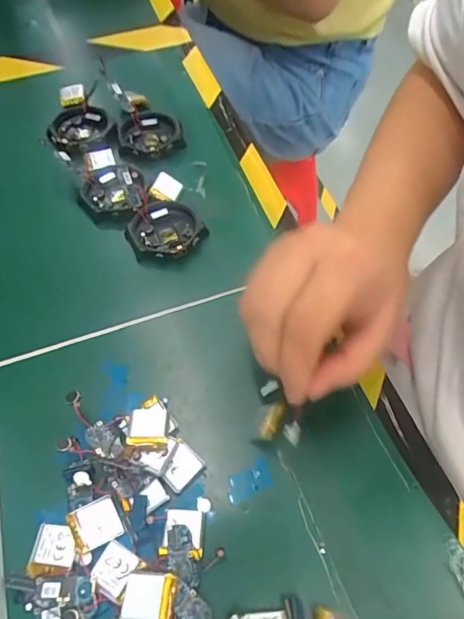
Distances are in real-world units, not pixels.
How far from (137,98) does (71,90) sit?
6.6 cm

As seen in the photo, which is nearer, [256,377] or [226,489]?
[226,489]

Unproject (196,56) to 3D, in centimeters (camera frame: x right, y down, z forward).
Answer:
(-3.3, -24.0, 45.2)

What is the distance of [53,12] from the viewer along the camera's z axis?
0.548 m

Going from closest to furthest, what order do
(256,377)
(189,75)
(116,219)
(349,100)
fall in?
(256,377)
(116,219)
(189,75)
(349,100)

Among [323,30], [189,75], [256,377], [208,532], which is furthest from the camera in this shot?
[323,30]

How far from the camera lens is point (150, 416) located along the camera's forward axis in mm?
253

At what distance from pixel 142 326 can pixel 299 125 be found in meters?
0.552

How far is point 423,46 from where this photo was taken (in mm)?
314

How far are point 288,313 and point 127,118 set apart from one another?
27.1 centimetres

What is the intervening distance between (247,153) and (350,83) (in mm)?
447

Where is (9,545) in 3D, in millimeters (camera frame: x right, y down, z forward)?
(-112, 119, 232)

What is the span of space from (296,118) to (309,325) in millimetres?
600

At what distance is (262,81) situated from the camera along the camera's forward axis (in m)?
0.693

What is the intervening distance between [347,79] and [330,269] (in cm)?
62.9

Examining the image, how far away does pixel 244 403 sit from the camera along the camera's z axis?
267 millimetres

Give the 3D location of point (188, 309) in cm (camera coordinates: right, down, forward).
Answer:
(-2.8, 0.0, 30.6)

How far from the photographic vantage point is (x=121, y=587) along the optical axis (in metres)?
0.215

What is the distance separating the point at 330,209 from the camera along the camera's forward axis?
1.375m

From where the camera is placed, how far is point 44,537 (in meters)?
0.230

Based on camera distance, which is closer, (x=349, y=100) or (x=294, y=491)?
(x=294, y=491)

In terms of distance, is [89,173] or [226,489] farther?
[89,173]

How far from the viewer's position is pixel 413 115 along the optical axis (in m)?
0.310
